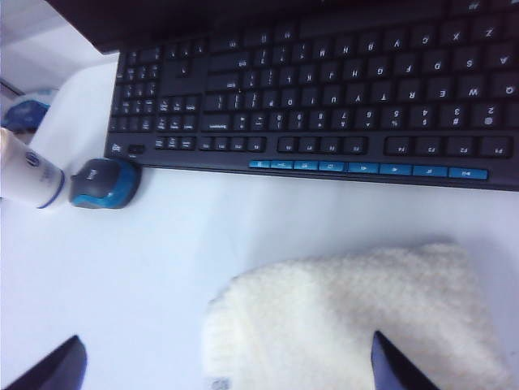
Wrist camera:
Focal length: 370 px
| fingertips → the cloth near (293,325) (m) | 0.132 |
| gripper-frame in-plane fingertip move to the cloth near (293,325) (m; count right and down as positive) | [0.024, 0.098] |
